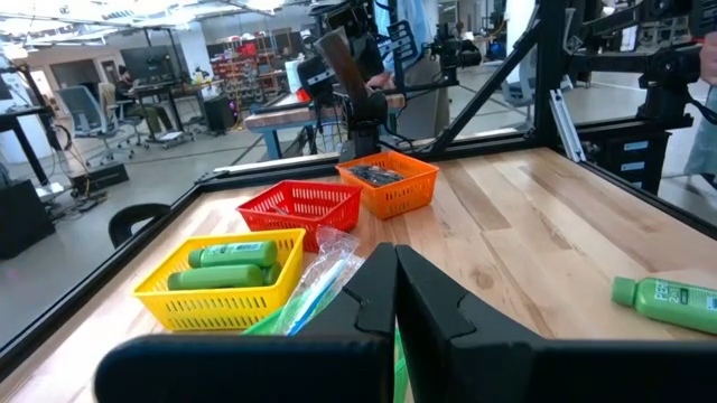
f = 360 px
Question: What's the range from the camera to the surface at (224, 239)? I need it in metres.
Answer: Roughly 0.424 metres.

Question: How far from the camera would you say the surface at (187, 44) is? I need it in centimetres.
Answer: I'd say 410.5 centimetres.

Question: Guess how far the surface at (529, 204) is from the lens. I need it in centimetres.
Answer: Looks like 51.3 centimetres.

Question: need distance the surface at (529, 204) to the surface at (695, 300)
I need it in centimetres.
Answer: Estimated: 25.1 centimetres.

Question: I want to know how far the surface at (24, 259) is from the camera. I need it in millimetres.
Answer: 2438 millimetres.

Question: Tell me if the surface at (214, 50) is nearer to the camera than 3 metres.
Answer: no

